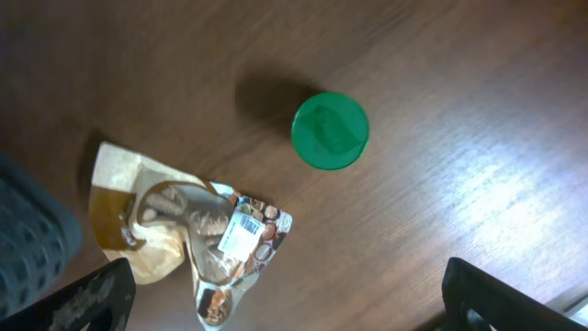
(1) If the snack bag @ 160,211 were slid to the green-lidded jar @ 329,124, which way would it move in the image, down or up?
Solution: up
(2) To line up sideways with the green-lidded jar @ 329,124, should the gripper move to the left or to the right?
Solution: right
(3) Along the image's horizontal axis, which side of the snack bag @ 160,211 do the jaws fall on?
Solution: right
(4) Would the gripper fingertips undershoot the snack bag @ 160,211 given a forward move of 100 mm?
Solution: yep
